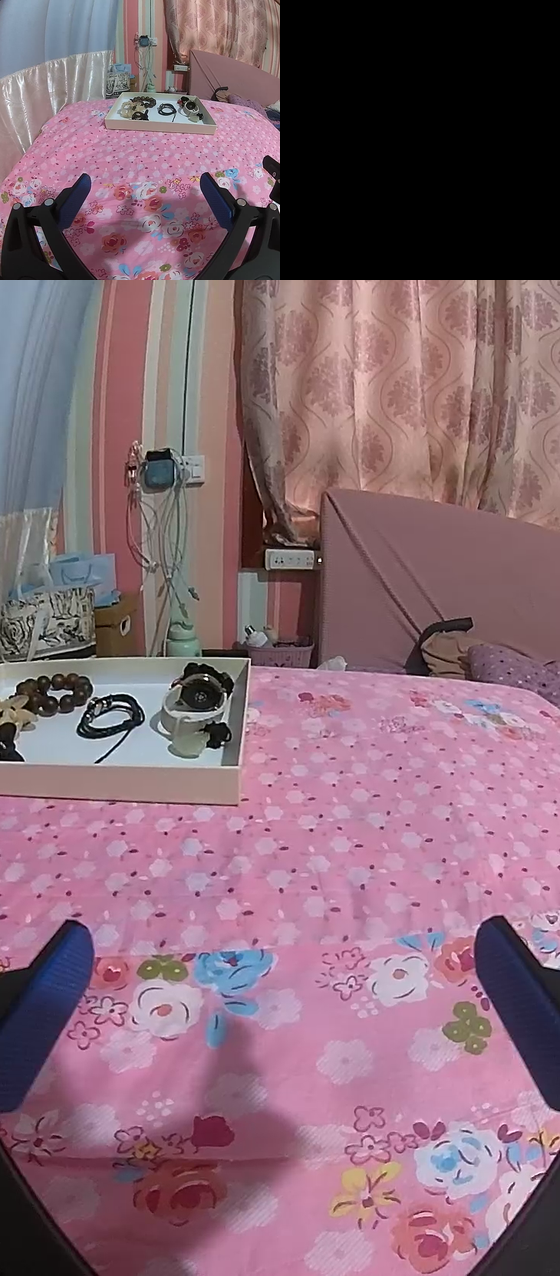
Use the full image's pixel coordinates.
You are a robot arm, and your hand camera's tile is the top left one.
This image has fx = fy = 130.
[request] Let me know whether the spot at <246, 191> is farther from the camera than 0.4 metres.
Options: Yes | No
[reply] No
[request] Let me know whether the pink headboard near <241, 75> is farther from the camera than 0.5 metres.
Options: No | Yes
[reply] Yes
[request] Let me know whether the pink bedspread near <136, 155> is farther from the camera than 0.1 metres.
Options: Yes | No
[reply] Yes
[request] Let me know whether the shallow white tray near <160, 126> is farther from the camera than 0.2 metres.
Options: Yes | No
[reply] Yes
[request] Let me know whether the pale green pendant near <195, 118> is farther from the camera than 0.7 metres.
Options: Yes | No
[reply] No
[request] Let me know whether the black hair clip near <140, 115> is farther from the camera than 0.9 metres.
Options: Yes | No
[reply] No
